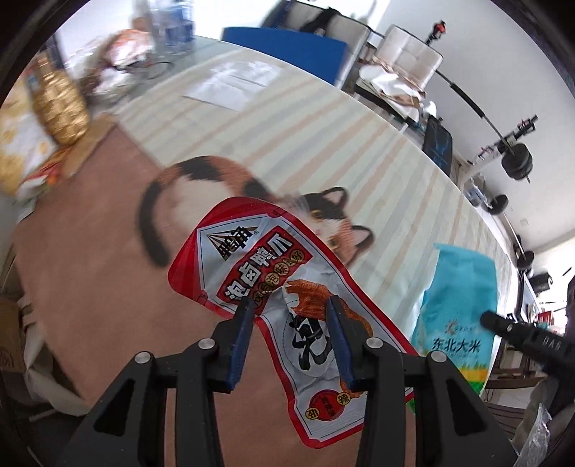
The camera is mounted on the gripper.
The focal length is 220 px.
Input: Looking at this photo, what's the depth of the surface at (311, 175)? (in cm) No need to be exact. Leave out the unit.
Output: 32
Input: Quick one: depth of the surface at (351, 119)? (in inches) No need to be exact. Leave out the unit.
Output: 15
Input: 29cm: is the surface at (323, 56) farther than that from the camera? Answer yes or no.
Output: Yes.
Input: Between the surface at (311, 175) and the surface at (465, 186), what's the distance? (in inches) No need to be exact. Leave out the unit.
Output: 81
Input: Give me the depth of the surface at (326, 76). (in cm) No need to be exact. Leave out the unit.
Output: 72
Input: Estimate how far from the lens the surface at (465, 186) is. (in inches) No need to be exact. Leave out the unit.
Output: 61
